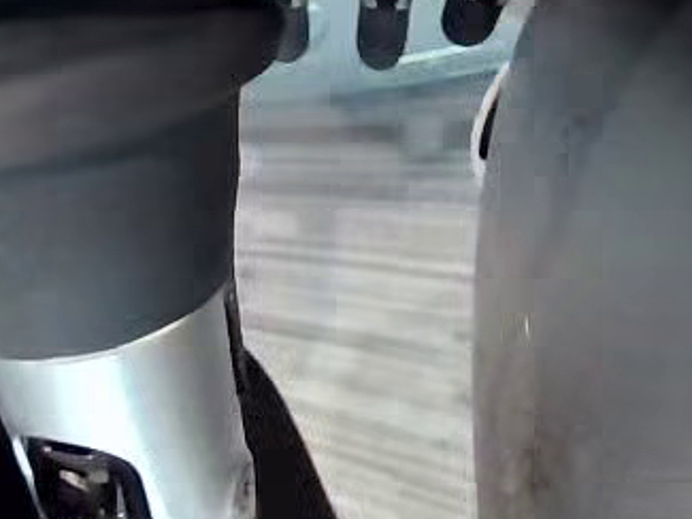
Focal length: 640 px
Q: Point (595, 198) and point (60, 347): which one is nearer to the camera? Answer in a sentence.
A: Comparing point (595, 198) with point (60, 347), the nearer to the camera is point (60, 347).
Q: depth from camera for point (597, 39)
Answer in a sentence.
A: Measured from the camera, point (597, 39) is 105 mm away.
Q: Point (661, 451) nearer to the lens than point (324, 315)?
A: Yes
Q: Guess how far point (575, 9) is from the lens. Answer in a sentence.
A: The depth of point (575, 9) is 111 mm.
